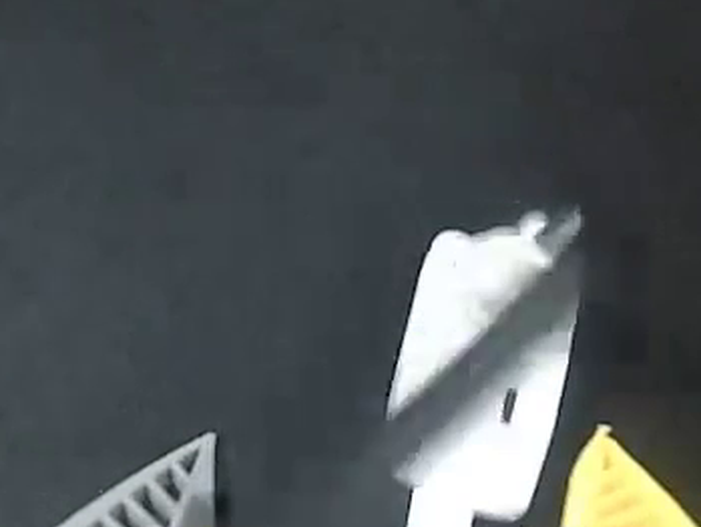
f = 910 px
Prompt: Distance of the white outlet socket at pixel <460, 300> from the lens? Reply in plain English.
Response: Roughly 0.177 meters.

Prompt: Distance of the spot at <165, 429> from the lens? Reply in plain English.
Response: Roughly 0.177 meters.

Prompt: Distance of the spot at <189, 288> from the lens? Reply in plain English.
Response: Roughly 0.182 meters.

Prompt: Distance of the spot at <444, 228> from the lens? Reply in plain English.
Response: Roughly 0.185 meters.

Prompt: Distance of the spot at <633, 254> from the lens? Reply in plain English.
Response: Roughly 0.185 meters.

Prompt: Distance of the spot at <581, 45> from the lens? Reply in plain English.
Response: Roughly 0.192 meters.

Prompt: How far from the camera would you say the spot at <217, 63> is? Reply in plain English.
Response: Looks like 0.190 meters.

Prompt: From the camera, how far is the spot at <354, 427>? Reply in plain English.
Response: 0.178 meters, roughly.

